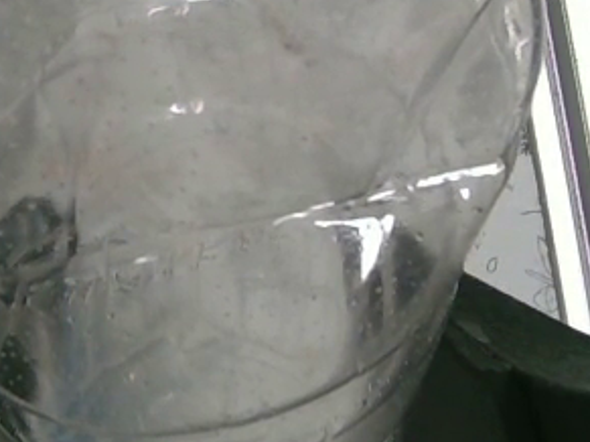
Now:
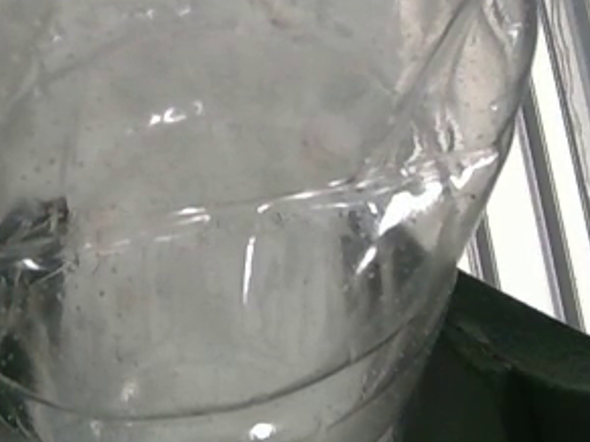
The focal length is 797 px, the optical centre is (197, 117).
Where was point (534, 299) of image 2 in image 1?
out of view
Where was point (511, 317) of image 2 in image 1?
on the gripper
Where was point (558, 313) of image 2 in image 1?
out of view
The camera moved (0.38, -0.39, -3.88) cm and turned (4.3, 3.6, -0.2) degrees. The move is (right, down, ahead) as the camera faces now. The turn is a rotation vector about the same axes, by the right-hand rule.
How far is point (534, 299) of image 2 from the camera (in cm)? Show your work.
Match in image 1: out of view, so can't triangulate
Depth ≈ 31.8 cm
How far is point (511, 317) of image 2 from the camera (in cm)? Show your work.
Match in image 1: it moves with the camera, so can't triangulate
Depth ≈ 8.9 cm
